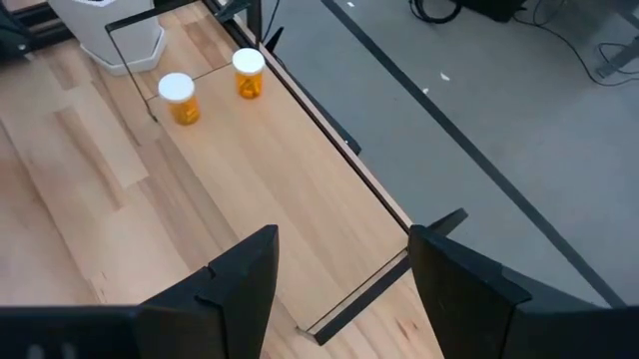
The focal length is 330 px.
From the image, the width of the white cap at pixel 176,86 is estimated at 1.8 inches.
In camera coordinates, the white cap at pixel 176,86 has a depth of 16.9 inches.
